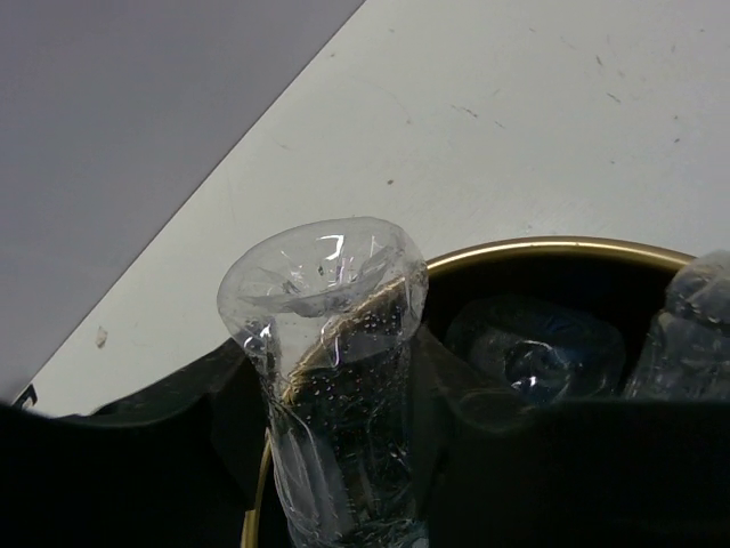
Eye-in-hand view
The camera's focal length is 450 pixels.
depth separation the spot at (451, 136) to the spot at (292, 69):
0.096 meters.
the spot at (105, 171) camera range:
0.525 meters.
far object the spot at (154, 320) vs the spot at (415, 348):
The spot at (154, 320).
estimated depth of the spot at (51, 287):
0.592 meters.
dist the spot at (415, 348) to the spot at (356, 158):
0.438 meters.
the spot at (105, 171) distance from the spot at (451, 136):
0.402 meters.
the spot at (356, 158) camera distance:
0.523 meters.
